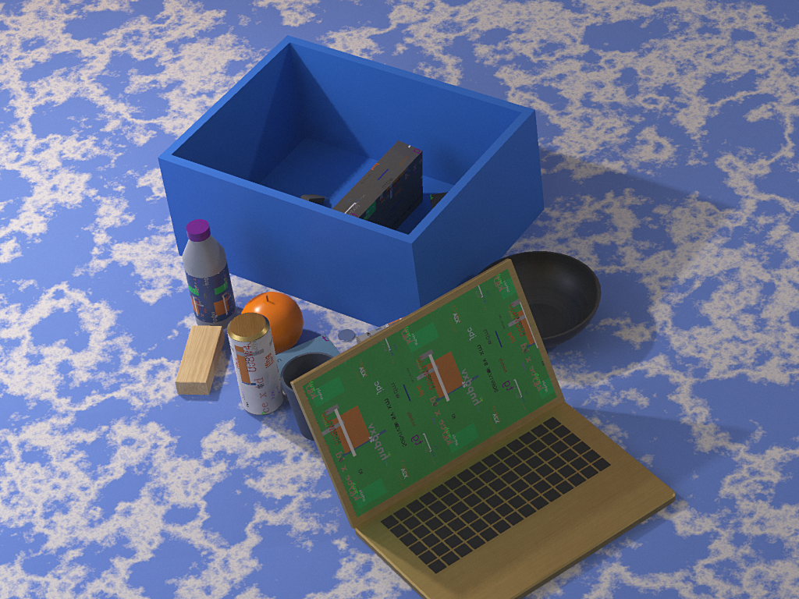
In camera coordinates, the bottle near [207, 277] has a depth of 3.25 m.
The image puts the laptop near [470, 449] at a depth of 3.07 m.
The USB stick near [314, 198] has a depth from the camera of 3.45 m.
